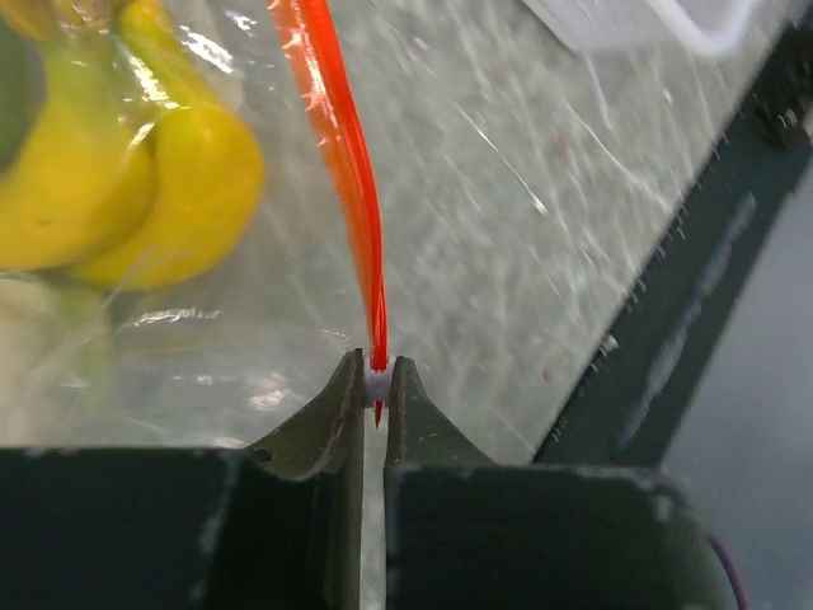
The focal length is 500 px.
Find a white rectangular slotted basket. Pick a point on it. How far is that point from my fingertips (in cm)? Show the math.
Where the fingertips would meet: pixel (385, 367), depth ≈ 14.9 cm
White rectangular slotted basket: pixel (593, 26), depth ≈ 33.5 cm
Forward = object depth - fingertip depth = 33.5 - 14.9 = 18.6 cm
Right of the fingertips ≈ 13.5 cm
Down from the fingertips ≈ -21.0 cm
Distance = √(forward² + right² + down²) = √(18.6² + 13.5² + (-21.0)²) = 31.1 cm
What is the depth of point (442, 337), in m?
0.333
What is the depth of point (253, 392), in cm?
27.8
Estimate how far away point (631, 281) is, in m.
0.415
